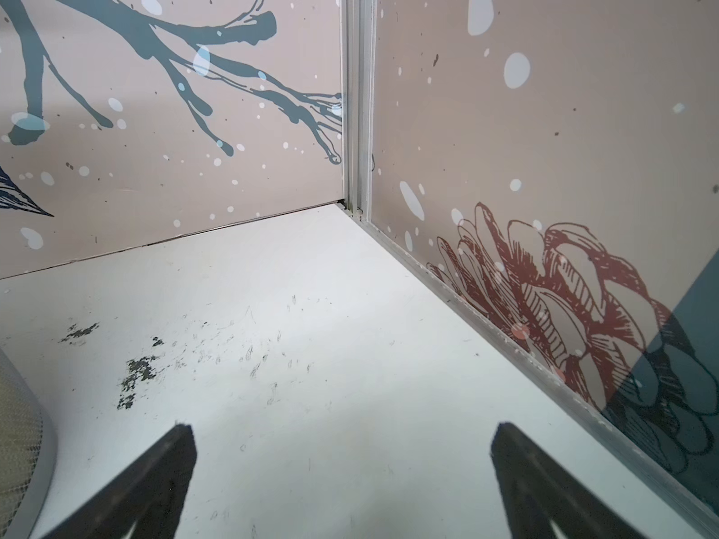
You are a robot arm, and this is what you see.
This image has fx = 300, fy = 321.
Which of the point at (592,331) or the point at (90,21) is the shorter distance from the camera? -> The point at (592,331).
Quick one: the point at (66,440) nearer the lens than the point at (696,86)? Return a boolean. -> False
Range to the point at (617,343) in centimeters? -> 24.6 cm.
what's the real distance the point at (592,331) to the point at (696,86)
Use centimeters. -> 16.7 cm.
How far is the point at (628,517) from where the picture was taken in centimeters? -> 18.2 cm.
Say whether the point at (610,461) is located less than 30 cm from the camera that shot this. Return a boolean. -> True
